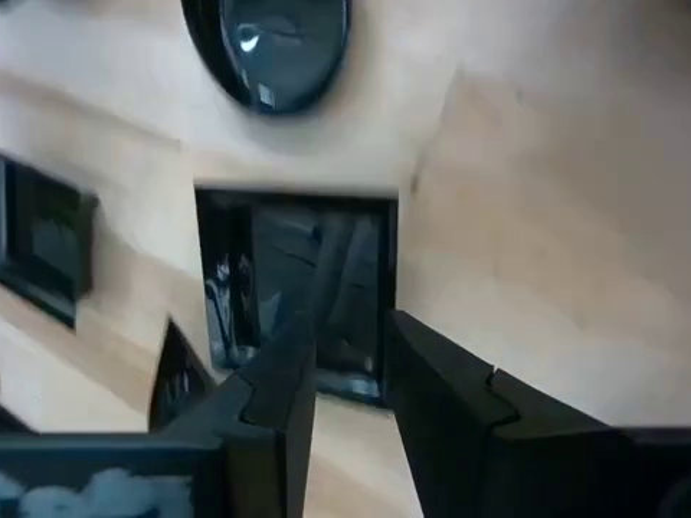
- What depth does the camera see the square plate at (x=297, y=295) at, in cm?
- 14.7 cm or so.
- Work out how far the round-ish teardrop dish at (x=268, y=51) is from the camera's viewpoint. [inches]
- 4.9 in.
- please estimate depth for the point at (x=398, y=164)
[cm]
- The point at (x=398, y=164) sits about 12.7 cm away.
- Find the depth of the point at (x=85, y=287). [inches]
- About 7.4 in from the camera.
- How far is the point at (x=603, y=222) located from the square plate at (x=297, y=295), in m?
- 0.086 m or so.
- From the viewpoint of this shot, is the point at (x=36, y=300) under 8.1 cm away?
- No
